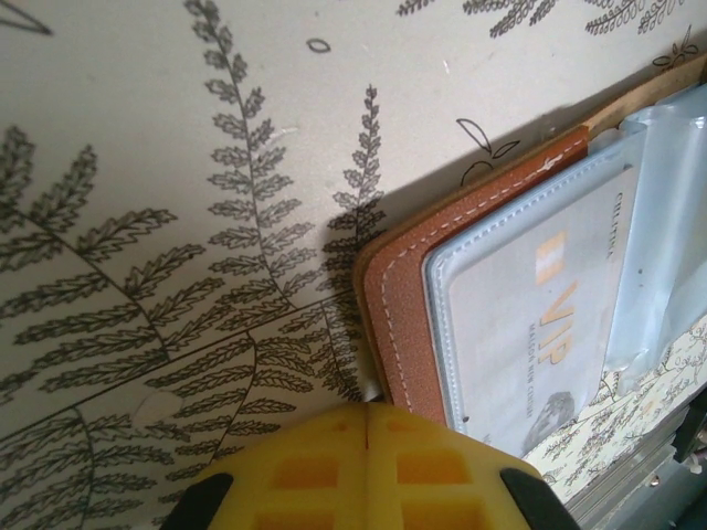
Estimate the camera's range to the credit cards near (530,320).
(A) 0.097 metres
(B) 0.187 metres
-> A
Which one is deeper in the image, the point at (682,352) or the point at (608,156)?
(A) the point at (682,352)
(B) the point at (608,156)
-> A
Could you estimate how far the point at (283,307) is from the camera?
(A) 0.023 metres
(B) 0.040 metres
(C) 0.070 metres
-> C
